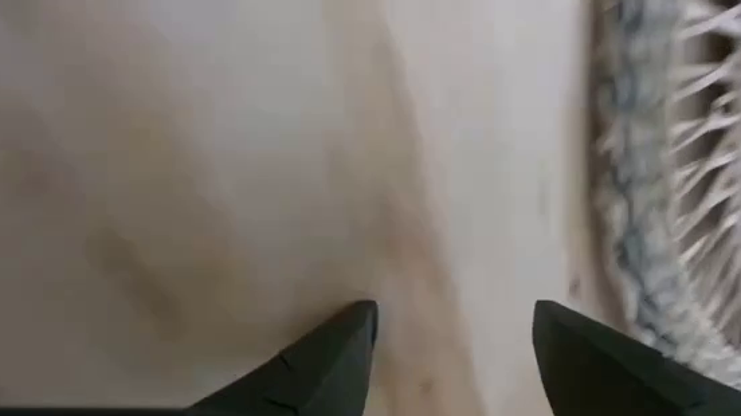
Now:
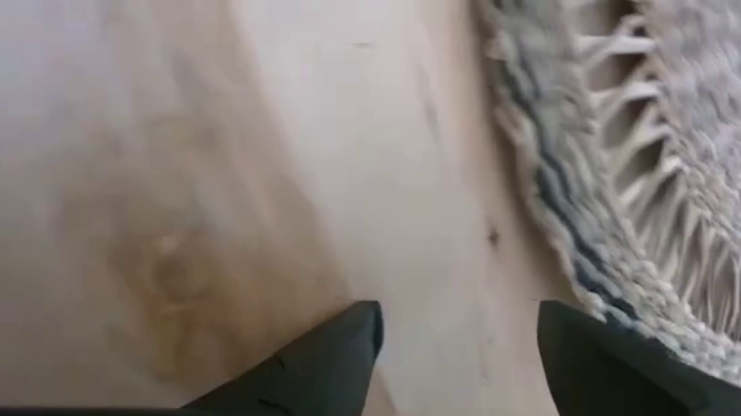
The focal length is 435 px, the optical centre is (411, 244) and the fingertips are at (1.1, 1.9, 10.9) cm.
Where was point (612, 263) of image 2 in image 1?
[666, 308]
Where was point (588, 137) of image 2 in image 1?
[667, 209]
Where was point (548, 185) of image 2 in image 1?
[626, 253]
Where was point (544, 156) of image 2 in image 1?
[629, 227]
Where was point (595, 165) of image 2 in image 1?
[668, 233]
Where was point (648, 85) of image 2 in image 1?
[726, 156]
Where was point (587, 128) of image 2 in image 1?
[668, 201]
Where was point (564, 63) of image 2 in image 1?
[660, 148]
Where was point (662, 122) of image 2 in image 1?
[729, 187]
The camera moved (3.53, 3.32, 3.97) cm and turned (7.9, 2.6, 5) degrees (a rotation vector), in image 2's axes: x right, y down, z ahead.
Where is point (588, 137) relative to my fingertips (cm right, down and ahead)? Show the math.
Same point in image 1: (667, 209)
Lens distortion: small
With the camera's turn undone = (667, 209) rotated by (-7.9, -2.6, -5) degrees = (639, 248)
Parallax in y = 248 - 137 = 111 px
Pixels from centre = 248 - 244 = 4 px
Depth = (focal length * move down - pixels from centre * move ahead) / parallax = (435 * 3.32 - 4 * 3.97) / 111 = (1444.2 - 15.88) / 111 = 1428.32 / 111 = 12.9 cm
Right of the camera = (x - centre x) * depth / focal length = (588 - 411) * 12.9 / 435 = 5.2 cm
Down from the camera = (y - centre y) * depth / focal length = (137 - 244) * 12.9 / 435 = -3.2 cm
From the fingertips = (right, down, depth) - fingertips = (5.2, -3.2, 12.9) - (1.1, 1.9, 10.9) = (4.1, -5.1, 2.0) cm
Between the fingers? no
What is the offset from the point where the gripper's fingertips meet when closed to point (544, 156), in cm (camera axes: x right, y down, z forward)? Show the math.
Same point in image 1: (629, 227)
Lens distortion: small
With the camera's turn undone = (629, 227) rotated by (-7.9, -2.6, -5) degrees = (605, 269)
Parallax in y = 269 - 156 = 113 px
Pixels from centre = 269 - 244 = 25 px
Depth = (focal length * move down - pixels from centre * move ahead) / parallax = (435 * 3.32 - 25 * 3.97) / 113 = (1444.2 - 99.25) / 113 = 1344.95 / 113 = 11.9 cm
Right of the camera = (x - centre x) * depth / focal length = (544 - 411) * 11.9 / 435 = 3.6 cm
Down from the camera = (y - centre y) * depth / focal length = (156 - 244) * 11.9 / 435 = -2.4 cm
From the fingertips = (right, down, depth) - fingertips = (3.6, -2.4, 11.9) - (1.1, 1.9, 10.9) = (2.5, -4.3, 1.0) cm
Between the fingers? no
